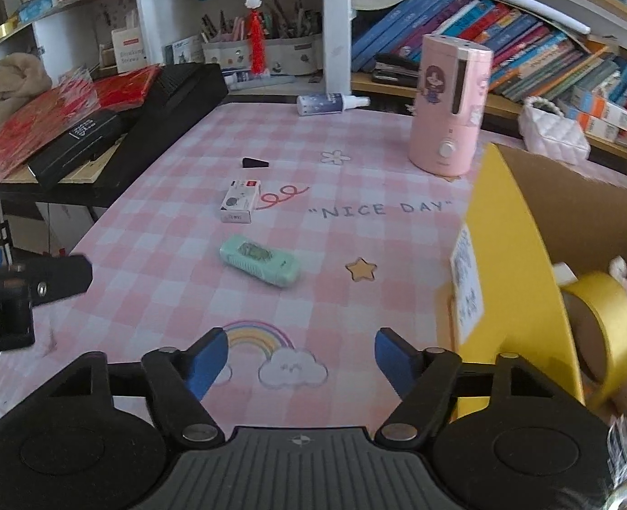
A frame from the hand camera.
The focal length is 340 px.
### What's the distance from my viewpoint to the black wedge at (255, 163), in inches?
About 15.4 inches

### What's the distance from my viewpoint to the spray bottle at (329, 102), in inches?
About 19.5 inches

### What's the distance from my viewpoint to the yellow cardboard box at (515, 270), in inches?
About 6.0 inches

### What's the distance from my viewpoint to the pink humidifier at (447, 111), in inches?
About 12.7 inches

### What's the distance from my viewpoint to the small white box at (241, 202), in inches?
About 12.6 inches

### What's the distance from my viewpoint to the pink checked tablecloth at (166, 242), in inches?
About 11.8 inches

